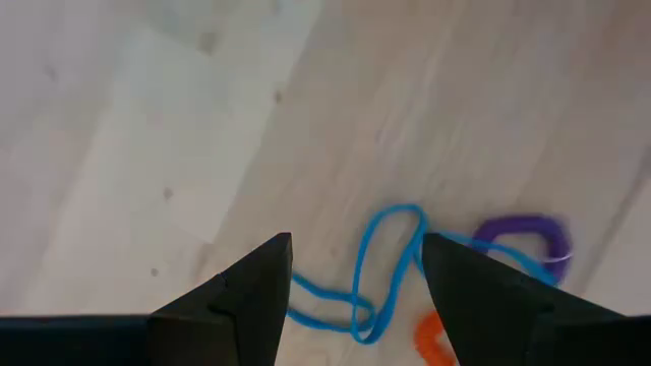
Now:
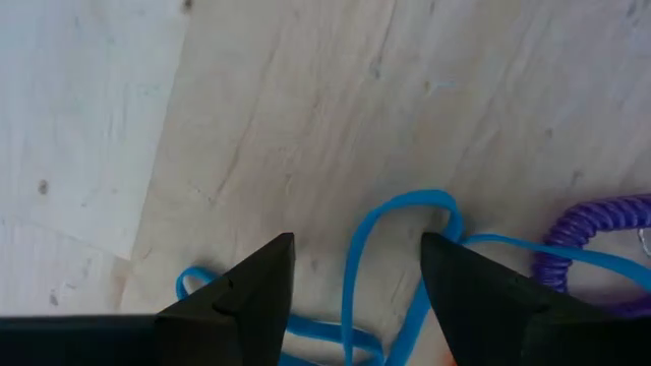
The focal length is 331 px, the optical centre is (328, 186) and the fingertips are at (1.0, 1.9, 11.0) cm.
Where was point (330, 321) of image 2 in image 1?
[343, 292]
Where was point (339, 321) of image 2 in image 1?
[348, 293]
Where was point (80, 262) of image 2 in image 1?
[179, 245]
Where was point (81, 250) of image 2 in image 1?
[181, 237]
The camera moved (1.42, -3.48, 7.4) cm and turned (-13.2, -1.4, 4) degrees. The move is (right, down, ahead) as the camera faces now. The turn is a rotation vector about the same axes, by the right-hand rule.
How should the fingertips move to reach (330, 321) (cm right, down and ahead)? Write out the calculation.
Same point in image 1: (343, 292)
Lens distortion: small
Without the rotation = (343, 292) rotated by (13.2, 1.4, -4) degrees = (355, 211)
Disparity in y = 211 − 321 = -110 px
Pixels from centre = 211 − 186 = 25 px
Depth = (focal length × move down − pixels from centre × move ahead) ÷ disparity = (331 × (-3.48) − 25 × 7.4) ÷ (-110) = (-1151.88 − 185) ÷ (-110) = -1336.88 ÷ (-110) = 12.2 cm
Right of the camera = (x − centre x) × depth ÷ focal length = (330 − 328) × 12.2 ÷ 331 = 0.1 cm
Down from the camera = (y − centre y) × depth ÷ focal length = (321 − 186) × 12.2 ÷ 331 = 5.0 cm
From the fingertips = (right, down, depth) − fingertips = (0.1, 5.0, 12.2) − (1.0, 1.9, 11.0) = (-0.9, 3.1, 1.2) cm
Between the fingers? no
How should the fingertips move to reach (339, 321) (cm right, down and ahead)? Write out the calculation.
Same point in image 1: (348, 293)
Lens distortion: small
Without the rotation = (348, 293) rotated by (13.2, 1.4, -4) degrees = (360, 212)
Disparity in y = 212 − 321 = -109 px
Pixels from centre = 212 − 186 = 26 px
Depth = (focal length × move down − pixels from centre × move ahead) ÷ disparity = (331 × (-3.48) − 26 × 7.4) ÷ (-109) = (-1151.88 − 192.4) ÷ (-109) = -1344.28 ÷ (-109) = 12.3 cm
Right of the camera = (x − centre x) × depth ÷ focal length = (339 − 328) × 12.3 ÷ 331 = 0.4 cm
Down from the camera = (y − centre y) × depth ÷ focal length = (321 − 186) × 12.3 ÷ 331 = 5.0 cm
From the fingertips = (right, down, depth) − fingertips = (0.4, 5.0, 12.3) − (1.0, 1.9, 11.0) = (-0.6, 3.1, 1.3) cm
Between the fingers? no
